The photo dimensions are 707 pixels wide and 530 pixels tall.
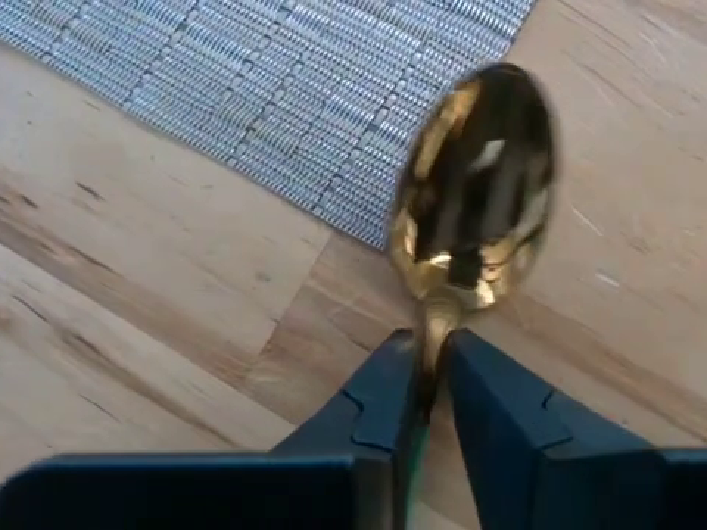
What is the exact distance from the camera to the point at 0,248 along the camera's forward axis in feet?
0.377

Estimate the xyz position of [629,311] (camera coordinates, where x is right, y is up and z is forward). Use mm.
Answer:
(60, -10, 98)

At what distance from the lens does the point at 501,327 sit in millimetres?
101

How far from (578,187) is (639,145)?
1.7 cm

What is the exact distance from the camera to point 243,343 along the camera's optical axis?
4.16 inches

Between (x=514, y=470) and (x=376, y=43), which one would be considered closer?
(x=514, y=470)

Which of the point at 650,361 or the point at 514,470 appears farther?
the point at 650,361

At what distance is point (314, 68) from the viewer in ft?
0.362

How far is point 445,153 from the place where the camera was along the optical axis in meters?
0.093

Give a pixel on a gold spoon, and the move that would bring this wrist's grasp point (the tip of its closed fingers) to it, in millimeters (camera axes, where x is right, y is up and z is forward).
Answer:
(476, 187), offset (5, 34, -15)

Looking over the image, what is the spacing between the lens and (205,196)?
0.110 meters

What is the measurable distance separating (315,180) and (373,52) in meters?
0.033

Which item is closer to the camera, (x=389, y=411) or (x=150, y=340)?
(x=389, y=411)

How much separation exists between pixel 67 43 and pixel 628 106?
131 millimetres

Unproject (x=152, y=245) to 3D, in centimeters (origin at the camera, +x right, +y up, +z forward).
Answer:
(-4.5, 0.4, 11.0)

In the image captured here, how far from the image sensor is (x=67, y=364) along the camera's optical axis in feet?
0.361

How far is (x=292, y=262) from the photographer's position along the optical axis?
106 millimetres
